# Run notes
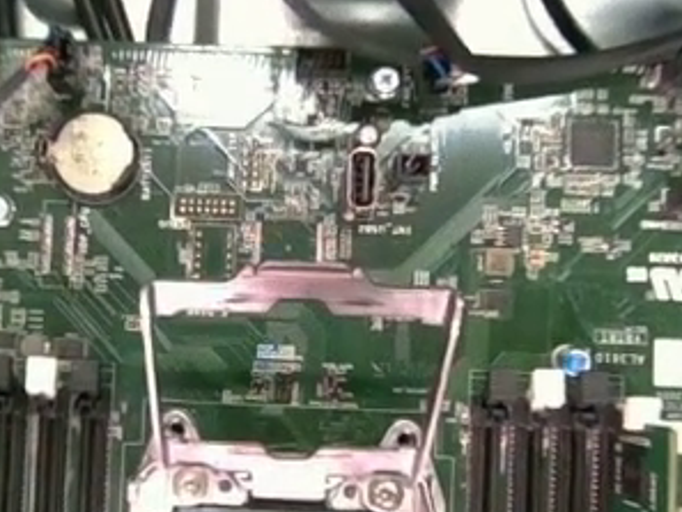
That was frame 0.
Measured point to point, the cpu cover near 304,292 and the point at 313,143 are 3.7 cm apart.
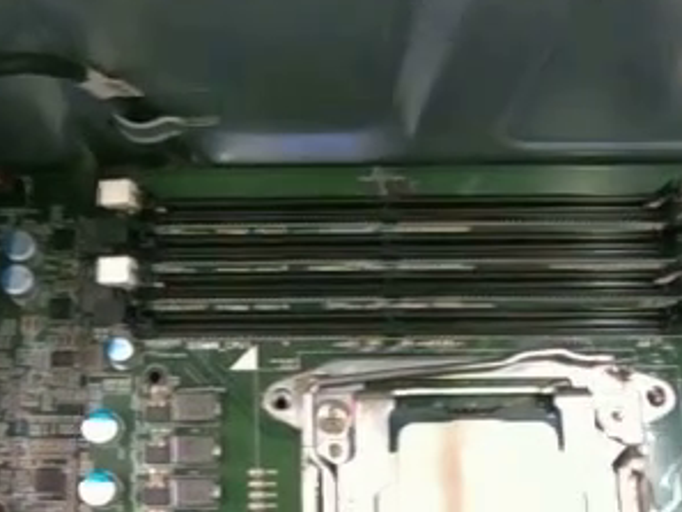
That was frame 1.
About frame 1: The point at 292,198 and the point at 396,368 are 5.2 cm apart.
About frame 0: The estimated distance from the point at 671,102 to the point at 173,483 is 15.4 cm.
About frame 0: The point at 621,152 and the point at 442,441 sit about 8.4 cm from each other.
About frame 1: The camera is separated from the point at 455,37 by 19.2 cm.
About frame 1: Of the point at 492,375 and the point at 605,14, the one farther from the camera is the point at 492,375.
